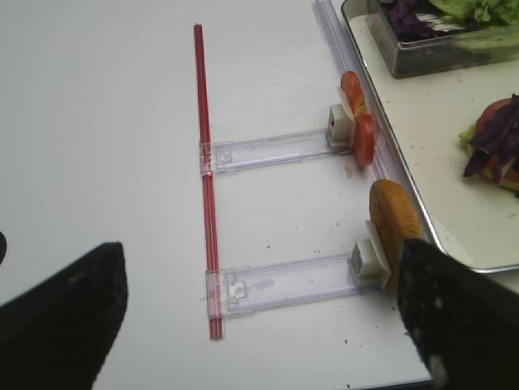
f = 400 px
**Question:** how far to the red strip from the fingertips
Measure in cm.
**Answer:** The gap is 28.0 centimetres.

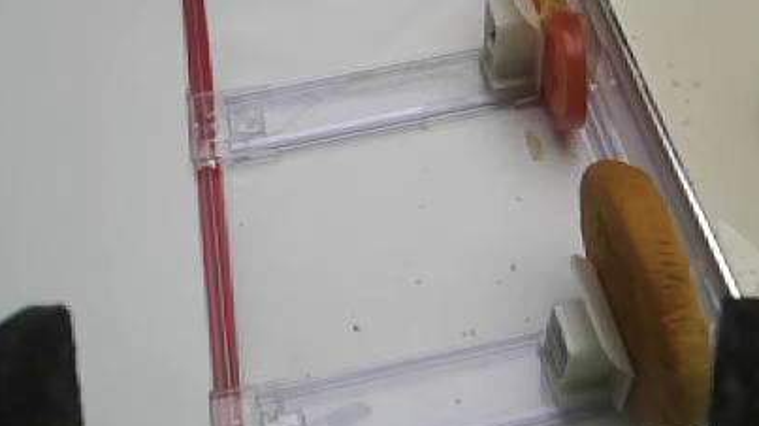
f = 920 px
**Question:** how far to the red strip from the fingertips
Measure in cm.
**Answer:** The gap is 28.4 centimetres.

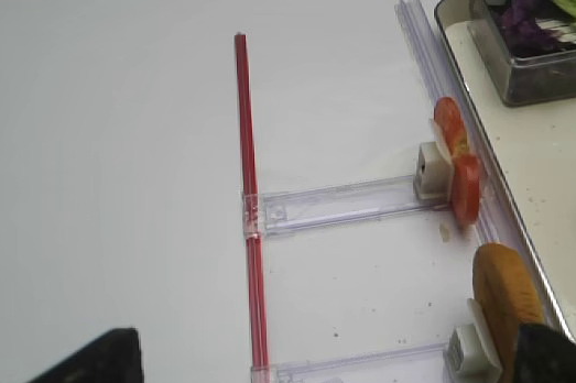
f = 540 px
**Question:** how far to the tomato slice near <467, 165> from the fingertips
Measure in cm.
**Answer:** The gap is 25.5 centimetres.

